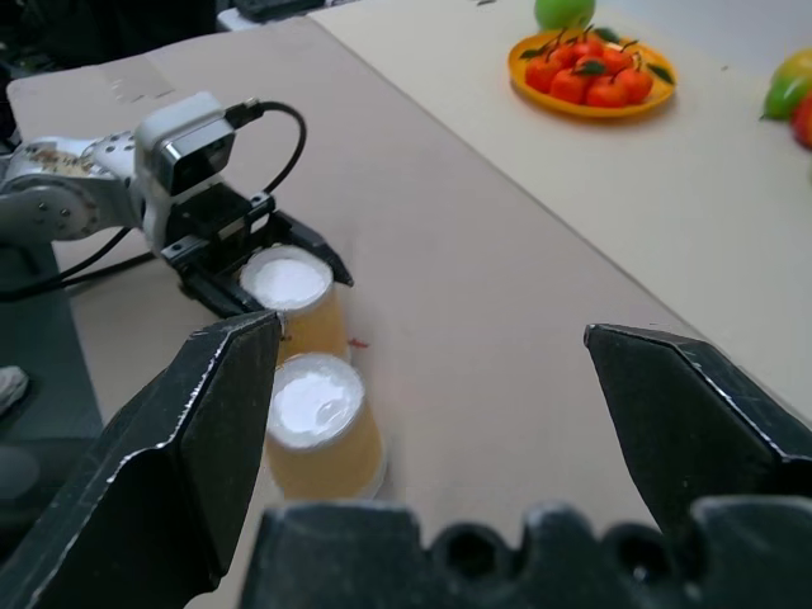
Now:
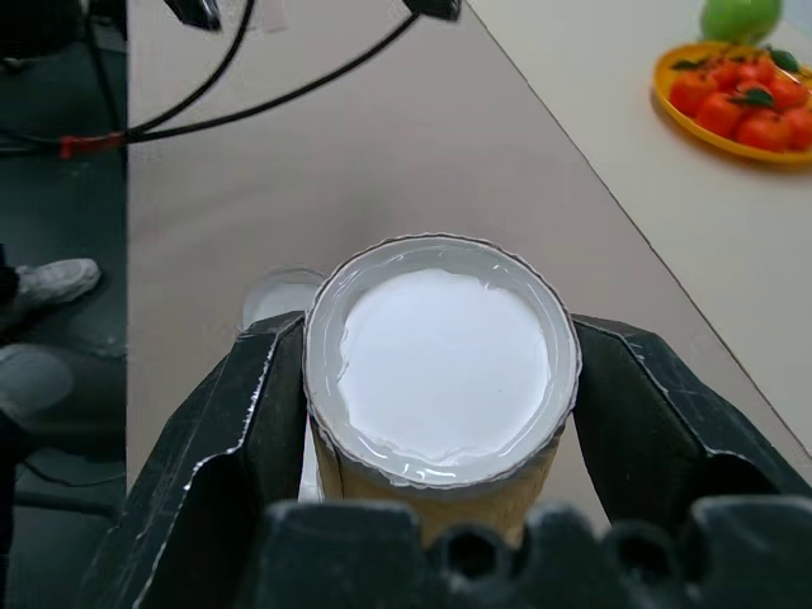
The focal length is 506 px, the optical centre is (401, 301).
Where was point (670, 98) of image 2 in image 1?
[526, 81]
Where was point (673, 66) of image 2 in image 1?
[522, 56]
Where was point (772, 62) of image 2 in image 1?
[598, 38]
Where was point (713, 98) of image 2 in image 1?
[560, 75]
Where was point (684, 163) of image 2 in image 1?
[551, 132]
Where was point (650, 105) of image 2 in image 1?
[511, 91]
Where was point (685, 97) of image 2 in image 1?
[538, 78]
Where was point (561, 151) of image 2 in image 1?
[447, 145]
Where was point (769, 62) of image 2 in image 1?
[596, 38]
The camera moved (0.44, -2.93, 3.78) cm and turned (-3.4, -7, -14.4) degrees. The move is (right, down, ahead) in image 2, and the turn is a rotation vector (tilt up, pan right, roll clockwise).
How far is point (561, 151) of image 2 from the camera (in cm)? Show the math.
In image 1: (447, 145)
Lens distortion: small
Without the rotation = (447, 145) rotated by (3.4, 7, 14.4) degrees = (555, 133)
Disparity in y = 133 - 151 = -18 px
Pixels from centre = 133 - 301 = -168 px
Depth = (focal length · move down - pixels from centre · move ahead) / disparity = (506 · (-2.93) - (-168) · 3.78) / (-18) = (-1482.58 - (-635.04)) / (-18) = -847.54 / (-18) = 47.1 cm
